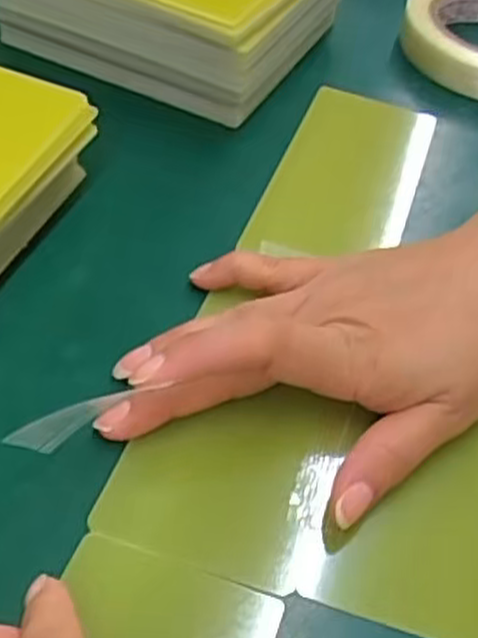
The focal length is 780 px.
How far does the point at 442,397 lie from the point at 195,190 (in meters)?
0.167

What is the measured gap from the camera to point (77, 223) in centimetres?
34.0

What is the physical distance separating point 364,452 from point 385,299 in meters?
0.056

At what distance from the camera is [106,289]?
0.315 meters

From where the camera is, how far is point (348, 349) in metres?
0.262

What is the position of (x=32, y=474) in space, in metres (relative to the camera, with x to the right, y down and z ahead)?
(-0.067, 0.050, 0.258)

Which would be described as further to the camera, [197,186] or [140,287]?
[197,186]

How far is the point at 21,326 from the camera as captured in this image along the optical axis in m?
0.299

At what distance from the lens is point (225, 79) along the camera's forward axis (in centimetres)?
37.3

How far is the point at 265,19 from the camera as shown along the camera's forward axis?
0.371 meters

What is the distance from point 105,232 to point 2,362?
79 mm

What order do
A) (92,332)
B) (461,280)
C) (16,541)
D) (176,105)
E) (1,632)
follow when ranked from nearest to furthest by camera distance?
(1,632) < (16,541) < (461,280) < (92,332) < (176,105)

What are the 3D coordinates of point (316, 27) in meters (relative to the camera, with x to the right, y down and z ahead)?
(0.044, -0.164, 0.441)

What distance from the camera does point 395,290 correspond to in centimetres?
27.6

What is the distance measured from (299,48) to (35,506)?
295 millimetres

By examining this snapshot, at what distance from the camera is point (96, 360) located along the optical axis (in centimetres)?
29.1

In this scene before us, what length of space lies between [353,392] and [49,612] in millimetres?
117

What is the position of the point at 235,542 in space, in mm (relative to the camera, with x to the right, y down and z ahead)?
(-1, 85, 296)

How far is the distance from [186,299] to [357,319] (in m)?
0.079

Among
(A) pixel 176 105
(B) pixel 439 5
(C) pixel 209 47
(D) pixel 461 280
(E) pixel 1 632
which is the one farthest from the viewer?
(B) pixel 439 5

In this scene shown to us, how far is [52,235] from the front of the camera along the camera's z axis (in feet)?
1.095

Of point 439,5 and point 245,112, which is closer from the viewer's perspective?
point 245,112

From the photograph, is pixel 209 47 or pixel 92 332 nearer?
pixel 92 332
